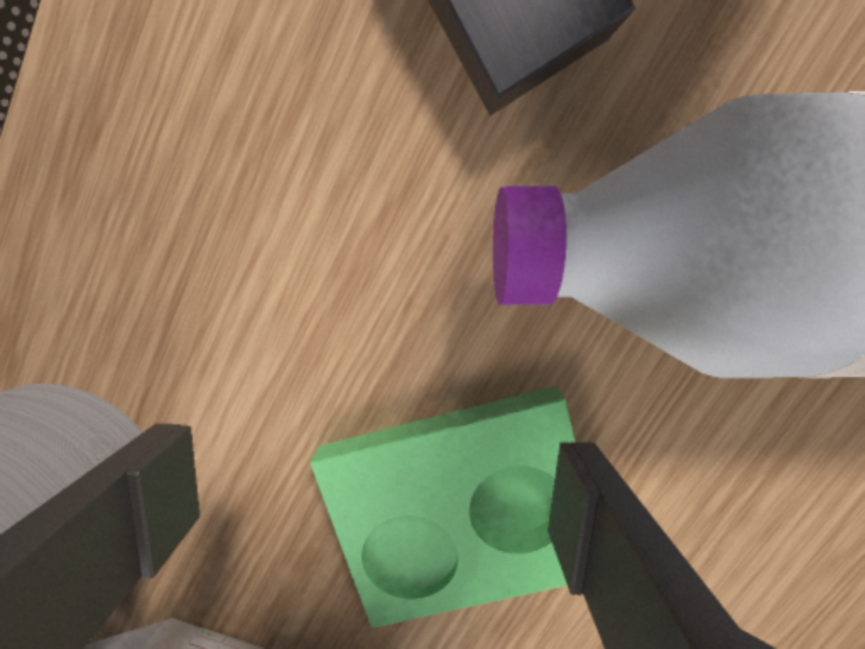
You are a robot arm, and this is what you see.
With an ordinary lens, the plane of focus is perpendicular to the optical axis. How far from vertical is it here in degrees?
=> 77 deg
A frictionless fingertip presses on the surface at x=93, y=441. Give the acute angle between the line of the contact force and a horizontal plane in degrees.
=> 4 deg
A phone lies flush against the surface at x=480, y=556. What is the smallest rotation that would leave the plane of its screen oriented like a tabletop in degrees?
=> 0 deg
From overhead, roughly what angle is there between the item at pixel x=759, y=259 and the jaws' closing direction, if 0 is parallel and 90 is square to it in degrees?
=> 4 deg
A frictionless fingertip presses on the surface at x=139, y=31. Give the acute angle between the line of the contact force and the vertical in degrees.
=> 0 deg
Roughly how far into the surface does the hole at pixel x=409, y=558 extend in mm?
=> 5mm
